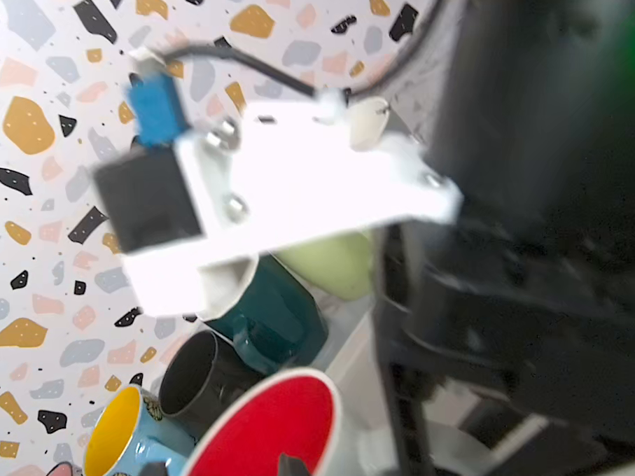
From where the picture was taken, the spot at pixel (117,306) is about 0.623 m away.
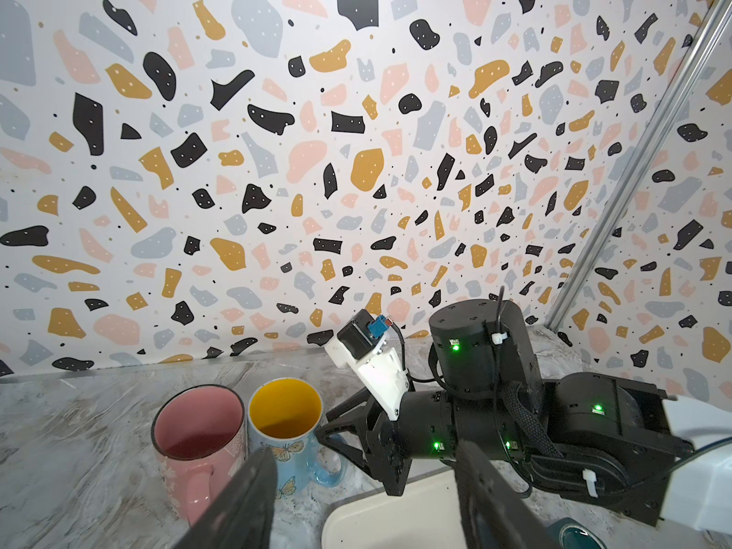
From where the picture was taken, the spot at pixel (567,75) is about 0.557 m away.
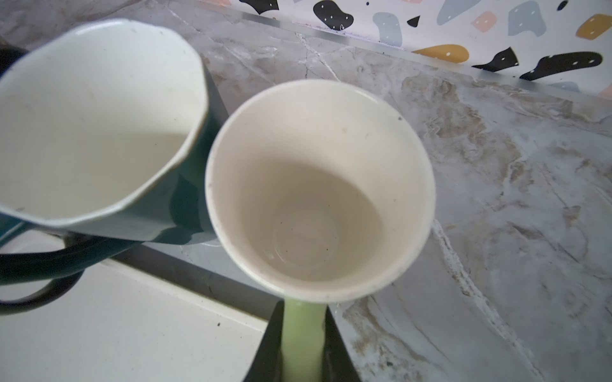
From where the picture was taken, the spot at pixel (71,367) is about 0.145 m away.
